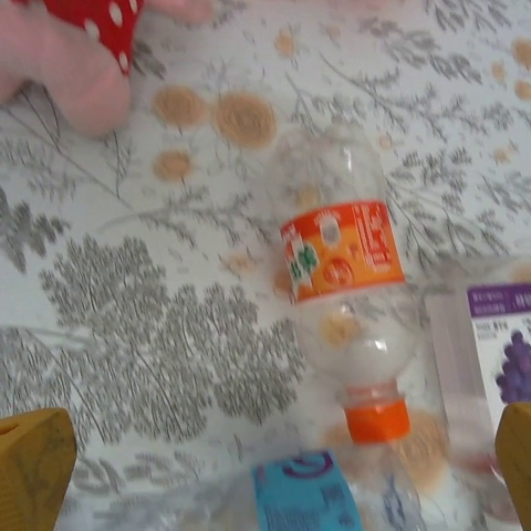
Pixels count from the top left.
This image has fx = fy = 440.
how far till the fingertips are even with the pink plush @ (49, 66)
Estimated 5.6 in.

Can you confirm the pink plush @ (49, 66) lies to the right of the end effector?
no

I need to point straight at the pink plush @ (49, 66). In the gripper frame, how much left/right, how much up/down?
It's 4.2 in to the left and 2.7 in up.

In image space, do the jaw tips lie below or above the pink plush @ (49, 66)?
The jaw tips appear below the pink plush @ (49, 66) in the image.

